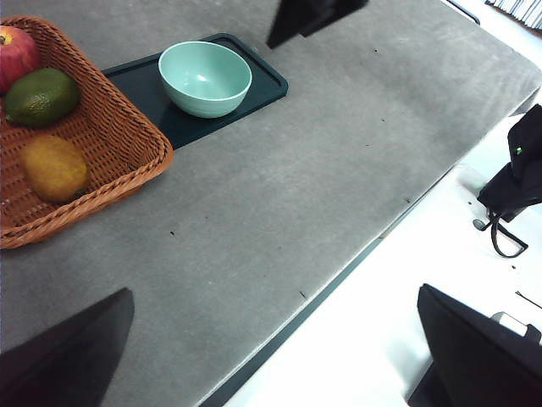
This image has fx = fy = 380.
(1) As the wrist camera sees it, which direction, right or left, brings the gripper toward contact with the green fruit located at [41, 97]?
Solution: Left
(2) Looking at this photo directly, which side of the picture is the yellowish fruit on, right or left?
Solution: Left
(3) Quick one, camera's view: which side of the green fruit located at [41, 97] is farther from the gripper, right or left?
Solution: Left
